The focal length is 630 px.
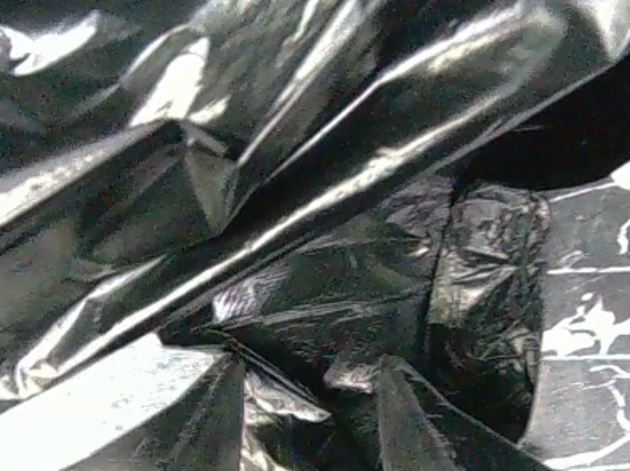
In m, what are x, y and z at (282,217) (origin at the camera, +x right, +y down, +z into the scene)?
(-0.006, -0.003, 0.109)

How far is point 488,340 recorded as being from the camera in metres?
0.138

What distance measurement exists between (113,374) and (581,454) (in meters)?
0.120

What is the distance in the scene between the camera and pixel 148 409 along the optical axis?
0.156 meters

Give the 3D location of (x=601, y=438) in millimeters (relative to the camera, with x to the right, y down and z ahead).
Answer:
(72, 51, 153)

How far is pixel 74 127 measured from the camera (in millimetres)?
135

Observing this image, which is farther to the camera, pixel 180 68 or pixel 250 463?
pixel 250 463

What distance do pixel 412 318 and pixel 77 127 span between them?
3.30 inches

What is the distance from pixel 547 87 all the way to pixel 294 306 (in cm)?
7.3

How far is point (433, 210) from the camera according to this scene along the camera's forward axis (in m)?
0.135

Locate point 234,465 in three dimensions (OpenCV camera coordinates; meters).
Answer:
(-0.016, 0.046, 0.123)

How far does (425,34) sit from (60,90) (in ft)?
0.255

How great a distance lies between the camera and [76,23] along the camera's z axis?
130 millimetres

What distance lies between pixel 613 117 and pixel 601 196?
0.057ft

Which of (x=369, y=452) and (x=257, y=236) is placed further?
(x=369, y=452)

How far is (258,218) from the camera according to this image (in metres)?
0.110

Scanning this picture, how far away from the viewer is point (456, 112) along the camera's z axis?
0.100m

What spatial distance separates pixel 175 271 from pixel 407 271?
5.4 centimetres

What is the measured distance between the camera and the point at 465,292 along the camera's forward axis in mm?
137

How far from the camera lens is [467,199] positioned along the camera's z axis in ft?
0.436

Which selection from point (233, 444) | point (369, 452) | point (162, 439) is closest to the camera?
point (162, 439)

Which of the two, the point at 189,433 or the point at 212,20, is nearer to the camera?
the point at 189,433

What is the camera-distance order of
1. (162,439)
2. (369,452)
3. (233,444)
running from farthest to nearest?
(369,452) > (233,444) > (162,439)
